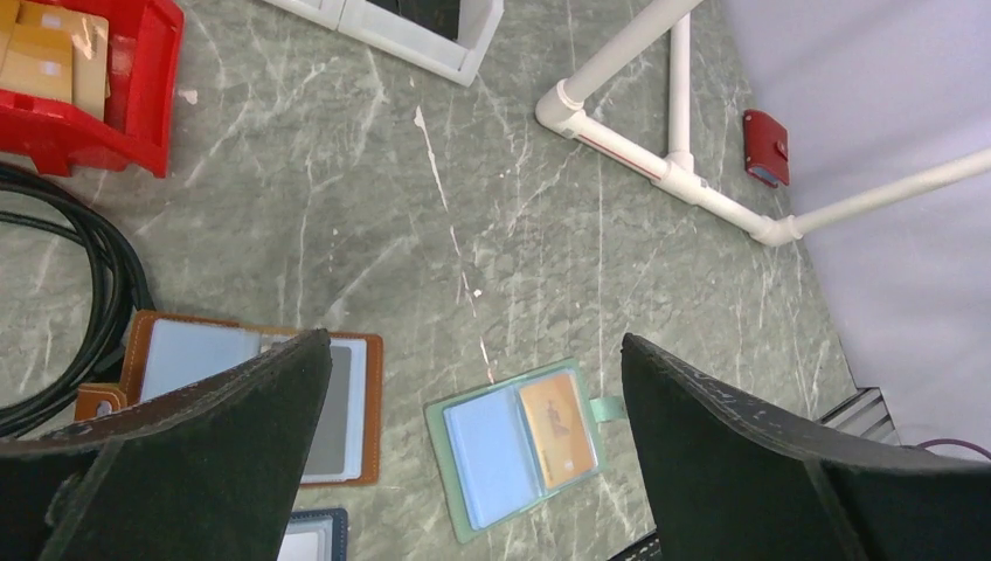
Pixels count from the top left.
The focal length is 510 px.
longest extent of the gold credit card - 88 mm
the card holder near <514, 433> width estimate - 103 mm
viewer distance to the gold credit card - 439 mm
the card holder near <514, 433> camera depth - 412 mm
